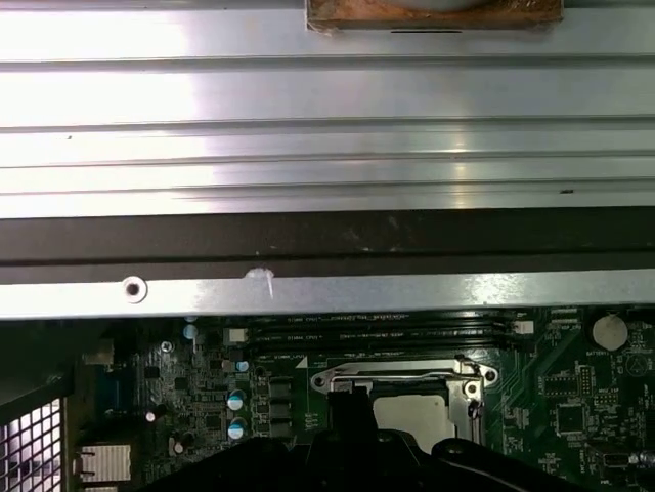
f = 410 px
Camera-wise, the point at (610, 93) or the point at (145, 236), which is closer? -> the point at (145, 236)
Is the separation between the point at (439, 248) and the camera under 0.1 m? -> yep
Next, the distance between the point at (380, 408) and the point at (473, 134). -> roughly 0.175 m
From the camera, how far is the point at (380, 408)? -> roughly 0.213 m
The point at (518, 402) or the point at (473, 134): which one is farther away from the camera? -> the point at (473, 134)
